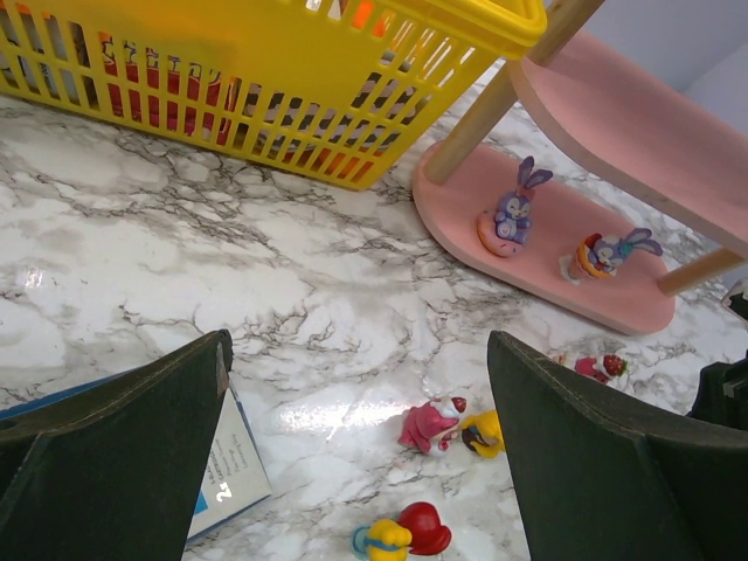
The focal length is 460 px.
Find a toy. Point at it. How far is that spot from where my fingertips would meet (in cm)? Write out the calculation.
Where the fingertips would meet: pixel (357, 343), depth ~ 14.9 cm
Toy: pixel (503, 230), depth ~ 47.9 cm
Ahead = object depth - fingertip depth = 47.9 - 14.9 = 33.0 cm
Right of the fingertips ~ 13.8 cm
Down from the fingertips ~ -7.7 cm
Distance = sqrt(ahead**2 + right**2 + down**2) = sqrt(33.0**2 + 13.8**2 + (-7.7)**2) = 36.6 cm
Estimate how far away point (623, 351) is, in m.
0.566
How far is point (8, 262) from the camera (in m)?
0.330
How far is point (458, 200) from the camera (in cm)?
51.1
